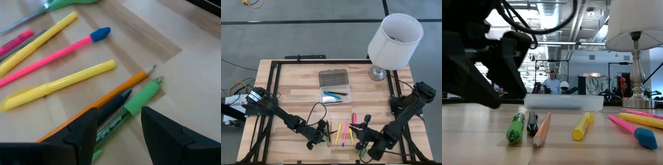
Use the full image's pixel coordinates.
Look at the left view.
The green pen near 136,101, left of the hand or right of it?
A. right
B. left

A

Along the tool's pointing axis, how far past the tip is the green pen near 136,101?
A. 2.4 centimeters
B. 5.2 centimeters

A

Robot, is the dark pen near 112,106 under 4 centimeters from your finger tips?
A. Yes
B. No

A

